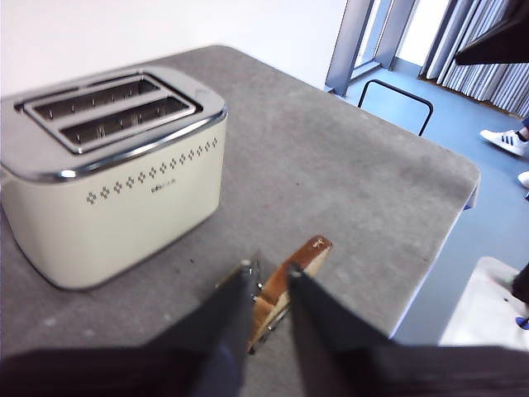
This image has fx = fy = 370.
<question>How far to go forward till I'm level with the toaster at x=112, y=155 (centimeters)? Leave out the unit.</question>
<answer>23.1</answer>
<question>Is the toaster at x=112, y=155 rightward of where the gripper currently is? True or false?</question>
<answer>false</answer>
